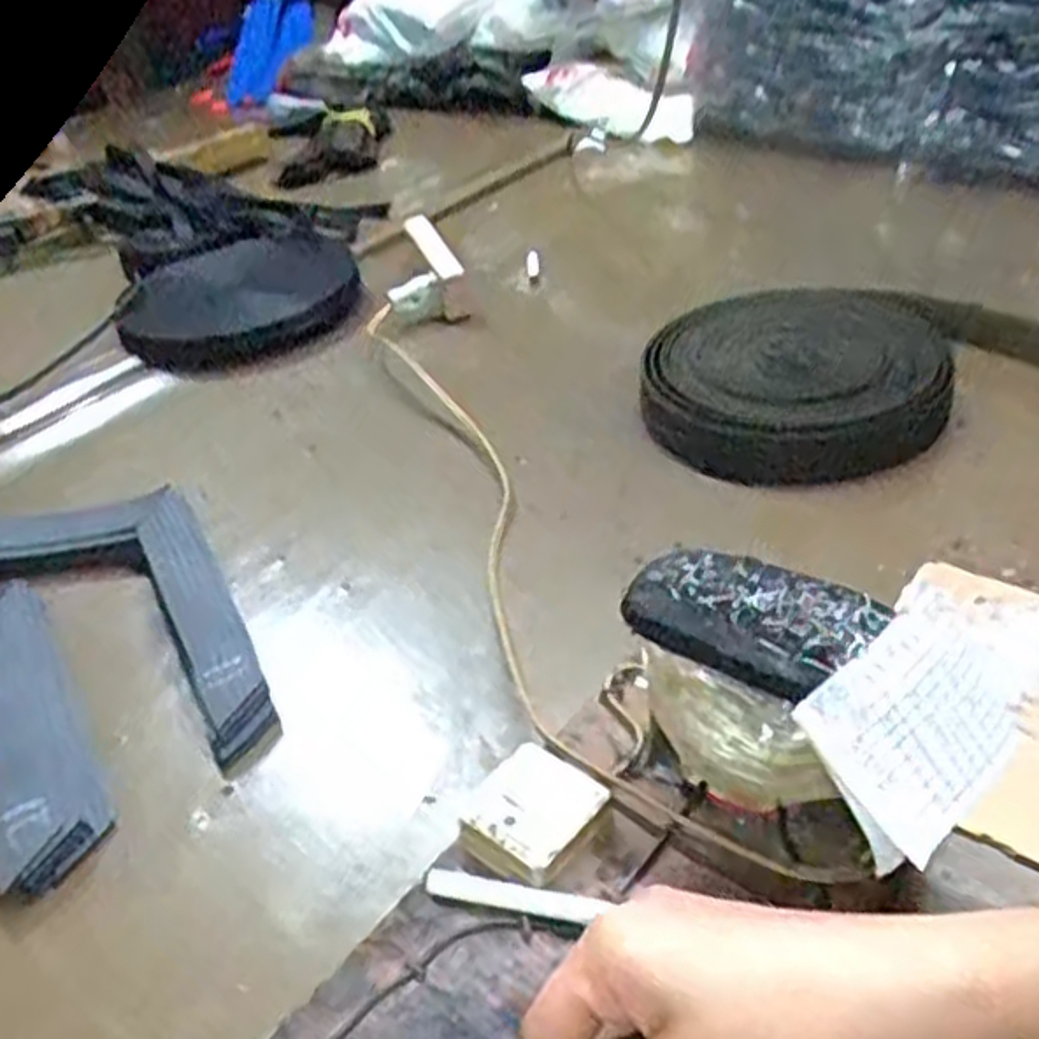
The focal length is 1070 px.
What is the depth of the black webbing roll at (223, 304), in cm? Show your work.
Endpoints: (120, 342), (358, 266)
Physical size ≈ 21.8 cm
Apparent size = √((358 - 120)² + (342 - 266)²) = 250 px
Depth = focal length × physical size / apparent size = 1070 × 21.8 / 250 = 93.3 cm
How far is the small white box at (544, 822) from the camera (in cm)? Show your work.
Endpoints: (567, 762), (493, 872)
Physical size ≈ 5.4 cm
Apparent size = √((567 - 493)² + (872 - 762)²) = 133 px
Depth = focal length × physical size / apparent size = 1070 × 5.4 / 133 = 43.4 cm
